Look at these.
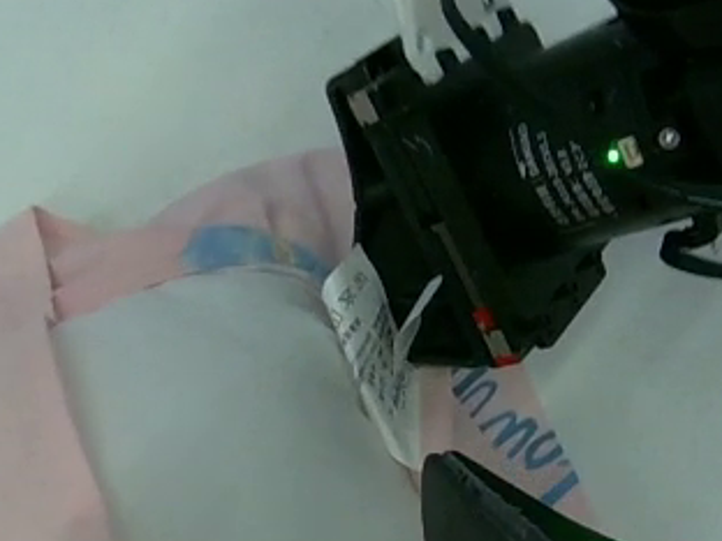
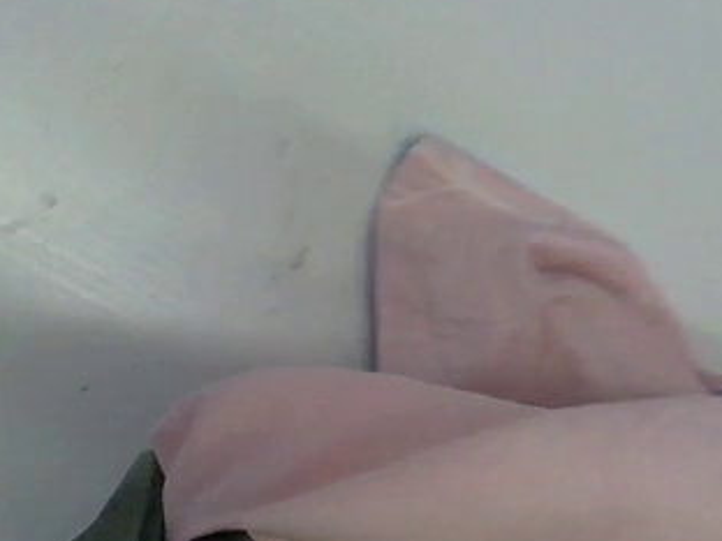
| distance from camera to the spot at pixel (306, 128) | 35.5 cm |
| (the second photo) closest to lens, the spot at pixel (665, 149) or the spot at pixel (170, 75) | the spot at pixel (170, 75) |
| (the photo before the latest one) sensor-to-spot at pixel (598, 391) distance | 38.6 cm |
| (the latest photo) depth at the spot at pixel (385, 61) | 36.8 cm |
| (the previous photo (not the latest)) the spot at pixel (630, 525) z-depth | 36.9 cm |
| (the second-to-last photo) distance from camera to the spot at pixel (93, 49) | 43.3 cm |
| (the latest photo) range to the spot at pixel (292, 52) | 35.3 cm |
